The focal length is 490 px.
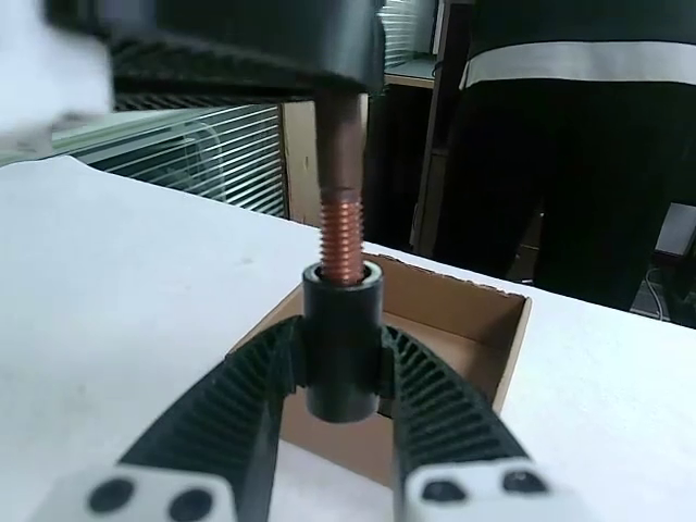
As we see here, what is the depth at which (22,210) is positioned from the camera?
53.4 centimetres

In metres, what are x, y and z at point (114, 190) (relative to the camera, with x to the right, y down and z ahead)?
(-0.289, -0.084, 0.585)

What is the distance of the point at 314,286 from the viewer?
123 millimetres

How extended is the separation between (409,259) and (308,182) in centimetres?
78.0

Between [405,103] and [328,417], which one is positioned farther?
[405,103]

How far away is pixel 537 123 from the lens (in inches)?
27.62

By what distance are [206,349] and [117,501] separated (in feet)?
0.993

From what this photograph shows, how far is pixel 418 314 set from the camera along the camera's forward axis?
0.399 meters

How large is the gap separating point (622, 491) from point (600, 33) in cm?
51.8

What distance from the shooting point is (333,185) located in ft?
0.395

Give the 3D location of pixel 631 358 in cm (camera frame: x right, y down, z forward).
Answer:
(21.0, 7.5, 37.9)

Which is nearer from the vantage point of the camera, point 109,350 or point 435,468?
point 435,468

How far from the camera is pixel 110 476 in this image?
0.076 m

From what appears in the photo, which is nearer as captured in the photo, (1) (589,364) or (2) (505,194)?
(1) (589,364)

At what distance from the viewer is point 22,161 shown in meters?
0.656

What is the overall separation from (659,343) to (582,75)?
0.366 m

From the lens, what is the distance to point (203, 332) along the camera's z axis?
37.8 cm
